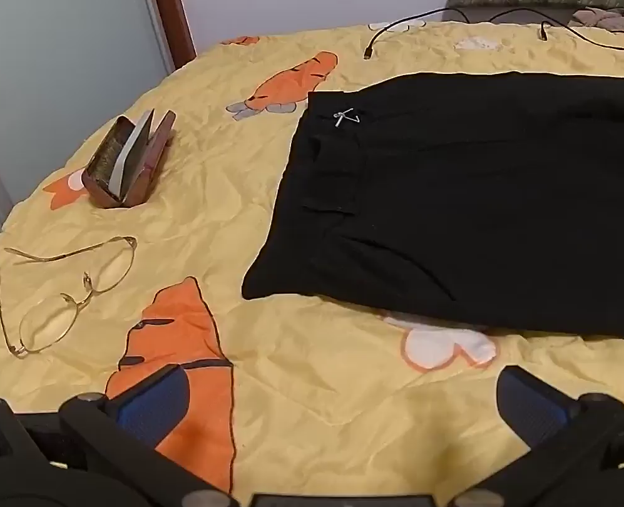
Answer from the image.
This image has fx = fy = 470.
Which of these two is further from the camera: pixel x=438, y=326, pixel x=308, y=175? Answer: I'd go with pixel x=308, y=175.
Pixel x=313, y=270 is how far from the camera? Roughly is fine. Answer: 27 cm, roughly.
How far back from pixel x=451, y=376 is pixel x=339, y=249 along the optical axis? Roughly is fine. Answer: Just about 7 cm.
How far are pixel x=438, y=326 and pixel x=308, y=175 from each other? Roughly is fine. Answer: Close to 17 cm.
